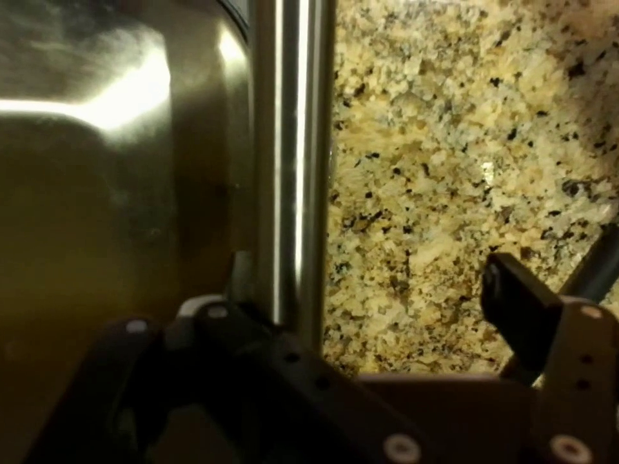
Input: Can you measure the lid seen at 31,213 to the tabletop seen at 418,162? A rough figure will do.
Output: 0.24 meters
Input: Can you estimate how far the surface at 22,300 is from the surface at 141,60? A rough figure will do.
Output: Best guess: 0.09 meters.
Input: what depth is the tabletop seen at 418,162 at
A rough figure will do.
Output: I'd estimate 0.33 meters.
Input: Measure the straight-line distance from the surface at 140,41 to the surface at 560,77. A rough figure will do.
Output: Looks like 0.28 meters.
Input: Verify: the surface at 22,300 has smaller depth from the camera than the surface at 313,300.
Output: No
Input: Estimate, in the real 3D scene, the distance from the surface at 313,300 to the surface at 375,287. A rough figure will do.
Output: Somewhere around 0.24 meters.
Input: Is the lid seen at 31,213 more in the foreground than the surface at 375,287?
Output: Yes
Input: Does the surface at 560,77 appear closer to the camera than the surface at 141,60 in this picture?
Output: No
